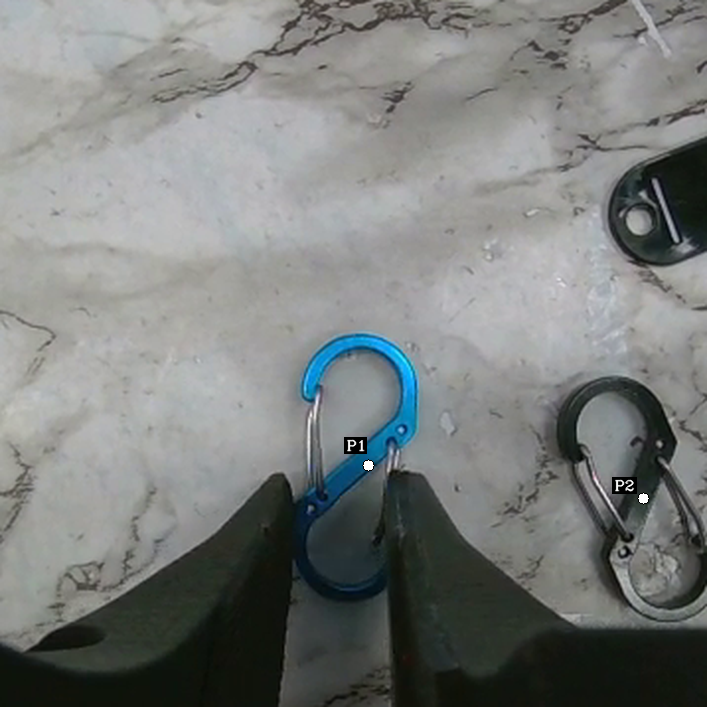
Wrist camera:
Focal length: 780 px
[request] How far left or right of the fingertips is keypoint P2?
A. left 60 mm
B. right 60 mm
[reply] B. right 60 mm
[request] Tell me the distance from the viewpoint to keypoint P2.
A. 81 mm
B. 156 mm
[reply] B. 156 mm
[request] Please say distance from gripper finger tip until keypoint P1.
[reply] 8 mm
